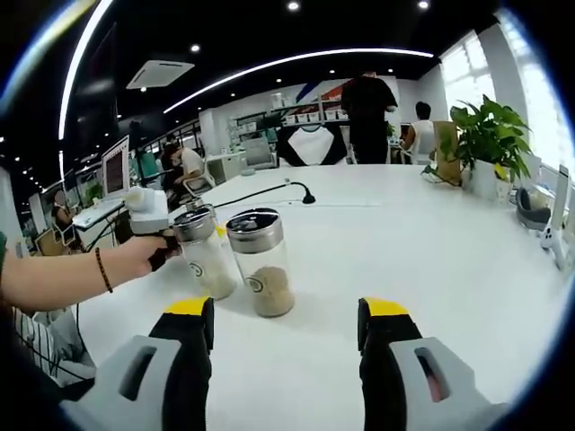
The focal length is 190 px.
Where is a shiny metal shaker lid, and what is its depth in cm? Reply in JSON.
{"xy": [256, 229], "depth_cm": 15.9}
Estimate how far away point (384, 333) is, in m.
0.063
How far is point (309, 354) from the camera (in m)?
0.152
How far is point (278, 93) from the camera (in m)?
4.427
